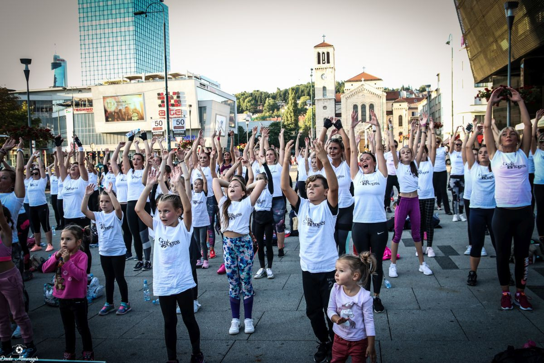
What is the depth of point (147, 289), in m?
5.977
